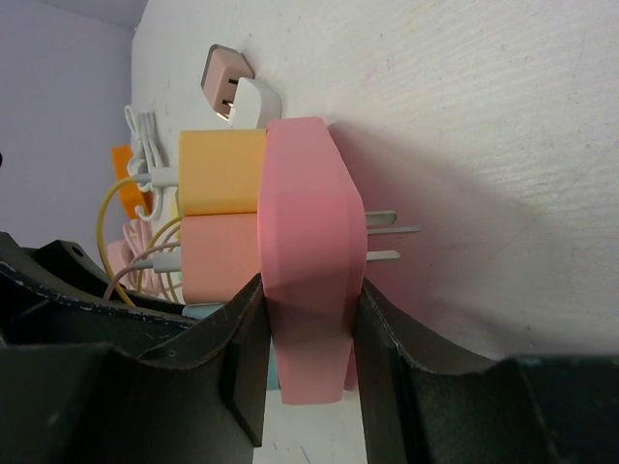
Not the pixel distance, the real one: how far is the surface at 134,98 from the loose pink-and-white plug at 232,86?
561 mm
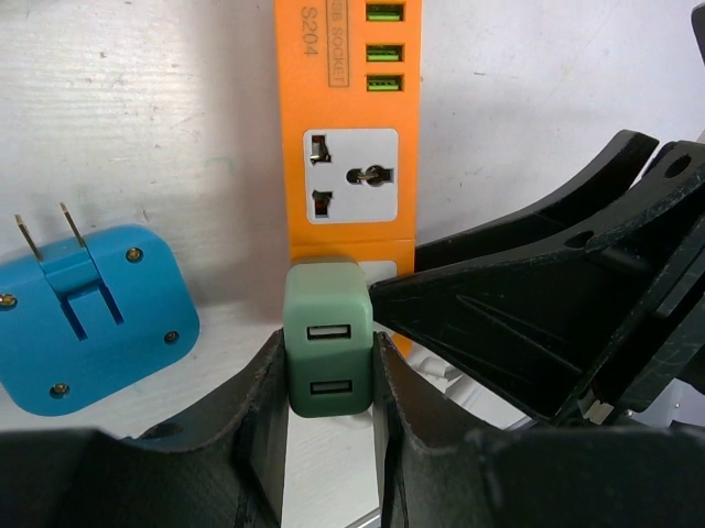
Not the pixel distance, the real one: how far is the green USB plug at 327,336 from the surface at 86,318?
90 mm
